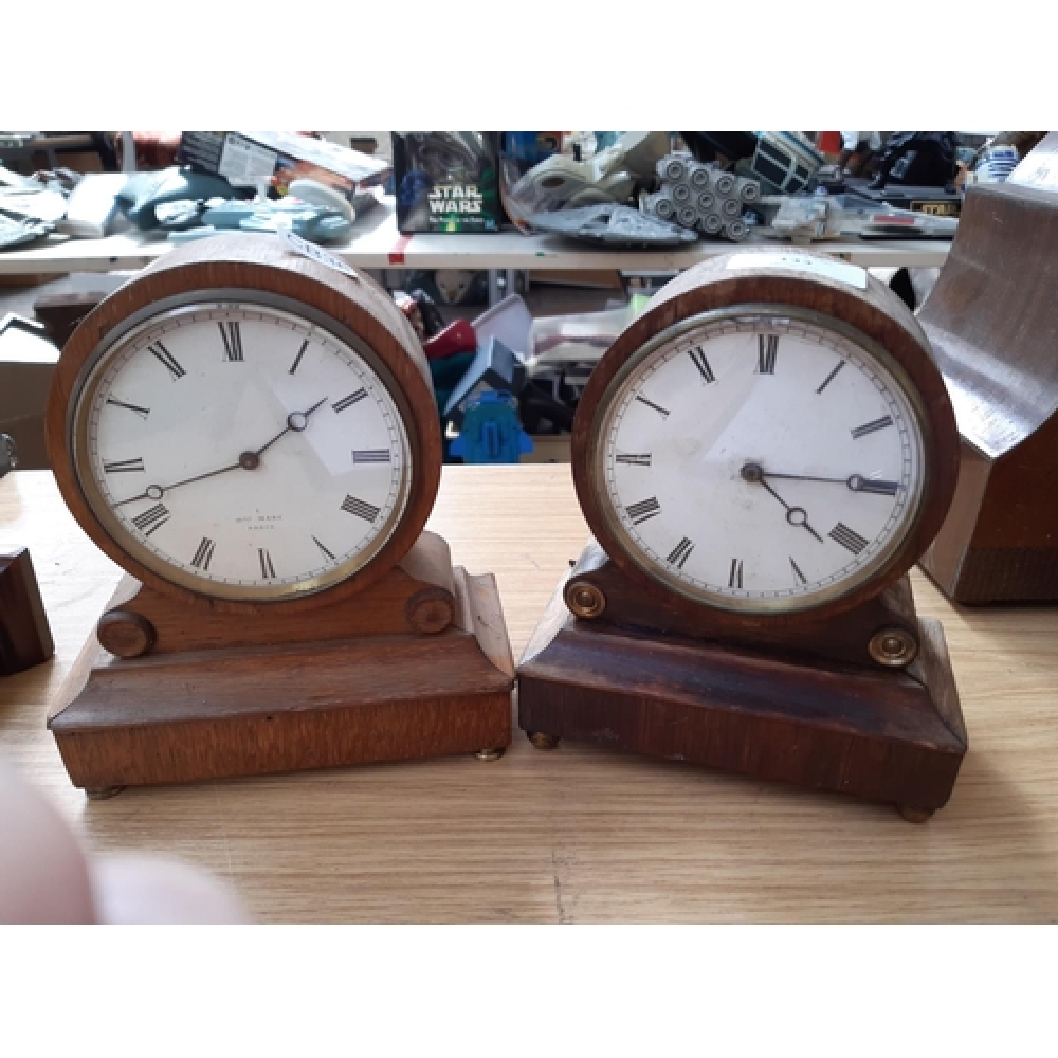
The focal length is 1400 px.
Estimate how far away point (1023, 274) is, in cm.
66.4
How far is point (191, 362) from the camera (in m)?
0.566
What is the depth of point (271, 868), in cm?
57.5
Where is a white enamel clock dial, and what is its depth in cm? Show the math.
Position in the image: (240, 449)
Edge pixels: (79, 390), (405, 504)
Size in pixels = √((405 - 79)² + (504 - 390)²) = 345 px
True size ≈ 14.2 cm
Depth = focal length × true size / size in pixels = 1400 × 14.2 / 345 = 57.6 cm
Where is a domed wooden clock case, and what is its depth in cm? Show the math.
Position in the image: (760, 538)
Edge pixels: (752, 775), (769, 250)
Size in pixels = √((769 - 752)² + (775 - 250)²) = 525 px
True size ≈ 21.7 cm
Depth = focal length × true size / size in pixels = 1400 × 21.7 / 525 = 57.9 cm
